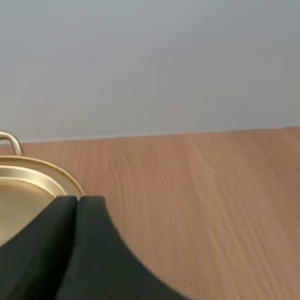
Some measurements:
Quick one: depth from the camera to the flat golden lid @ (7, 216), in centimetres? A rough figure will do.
That's 26 cm.

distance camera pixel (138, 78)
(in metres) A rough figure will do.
Depth: 0.47 m.

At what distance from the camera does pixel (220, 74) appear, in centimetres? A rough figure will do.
Close to 48 cm.

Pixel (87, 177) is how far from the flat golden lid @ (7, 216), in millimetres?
I get 173 mm.

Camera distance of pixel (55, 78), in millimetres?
Pixel (55, 78) sits about 464 mm away.

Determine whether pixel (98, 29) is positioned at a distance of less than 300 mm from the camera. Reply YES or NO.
NO

